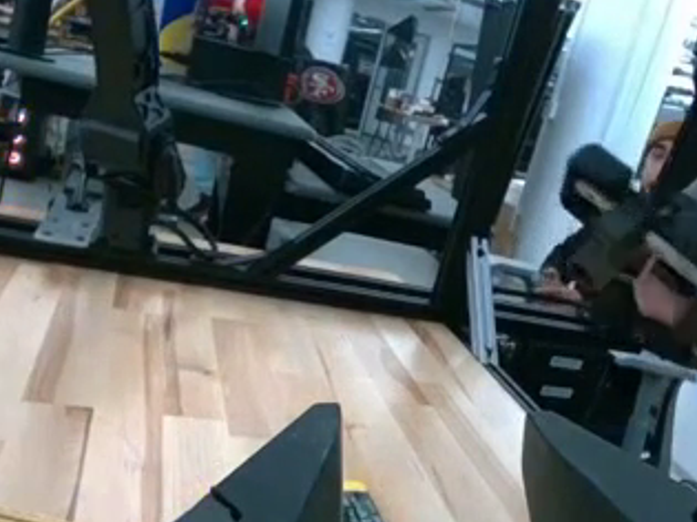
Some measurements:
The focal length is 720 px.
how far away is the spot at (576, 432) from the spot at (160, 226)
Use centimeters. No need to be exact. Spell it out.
seventy-four centimetres
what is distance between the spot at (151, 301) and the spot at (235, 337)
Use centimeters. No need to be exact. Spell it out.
nine centimetres
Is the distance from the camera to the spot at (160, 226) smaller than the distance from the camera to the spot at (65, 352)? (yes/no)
no
